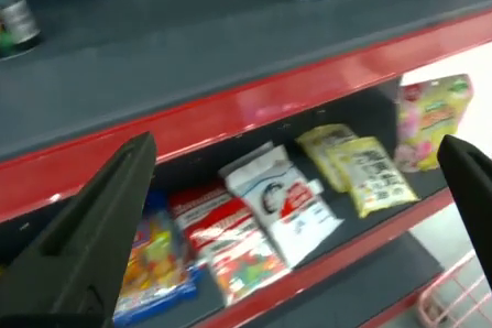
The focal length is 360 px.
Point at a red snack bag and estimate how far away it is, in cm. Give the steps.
Position in the image: (227, 239)
Opposite edges: (211, 211), (258, 287)
Apparent size = sqrt((258 - 211)^2 + (287 - 211)^2) = 89 px
True size: about 16.0 cm
Distance = focal length * true size / apparent size = 360 * 16.0 / 89 = 64.7 cm
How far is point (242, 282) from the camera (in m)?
0.612
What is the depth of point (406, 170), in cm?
78.9
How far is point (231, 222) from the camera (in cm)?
65.7
